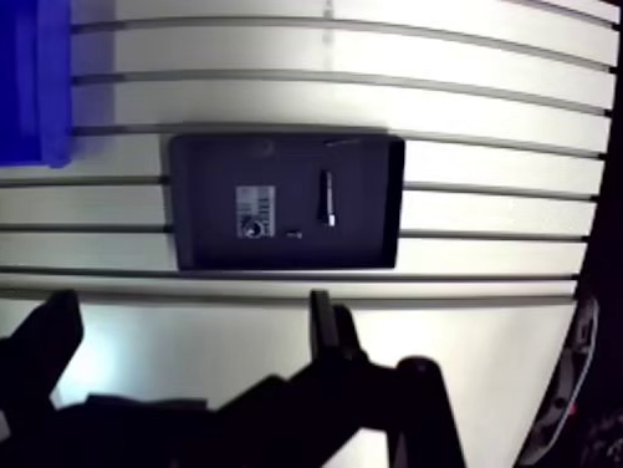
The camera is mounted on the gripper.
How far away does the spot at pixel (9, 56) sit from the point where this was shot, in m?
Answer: 0.371
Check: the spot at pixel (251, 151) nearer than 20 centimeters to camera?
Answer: no
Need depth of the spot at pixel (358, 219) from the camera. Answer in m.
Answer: 0.461
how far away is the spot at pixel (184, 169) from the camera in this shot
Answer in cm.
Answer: 40.8
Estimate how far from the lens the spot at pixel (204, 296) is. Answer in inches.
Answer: 19.1
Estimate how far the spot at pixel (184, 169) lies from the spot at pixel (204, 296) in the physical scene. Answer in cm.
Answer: 14.4
